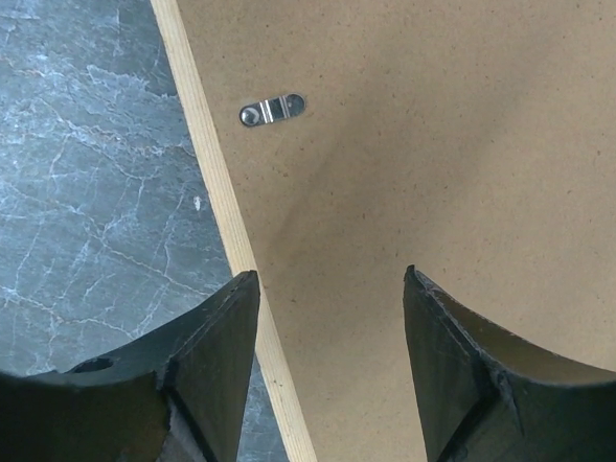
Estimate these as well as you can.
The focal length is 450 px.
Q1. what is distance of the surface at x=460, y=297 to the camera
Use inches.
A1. Relative to the camera, the surface at x=460, y=297 sits at a depth of 7.5 inches.

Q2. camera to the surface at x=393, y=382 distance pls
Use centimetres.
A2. The surface at x=393, y=382 appears at a camera distance of 19.4 centimetres.

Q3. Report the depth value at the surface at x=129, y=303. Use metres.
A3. The estimated depth of the surface at x=129, y=303 from the camera is 0.187 metres.

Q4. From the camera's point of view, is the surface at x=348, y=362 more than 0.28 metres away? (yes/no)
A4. No

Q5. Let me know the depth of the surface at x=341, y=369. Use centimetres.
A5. The distance between the lens and the surface at x=341, y=369 is 18.7 centimetres.

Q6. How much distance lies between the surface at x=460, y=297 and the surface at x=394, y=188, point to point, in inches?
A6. The direct distance between the surface at x=460, y=297 and the surface at x=394, y=188 works out to 2.3 inches.

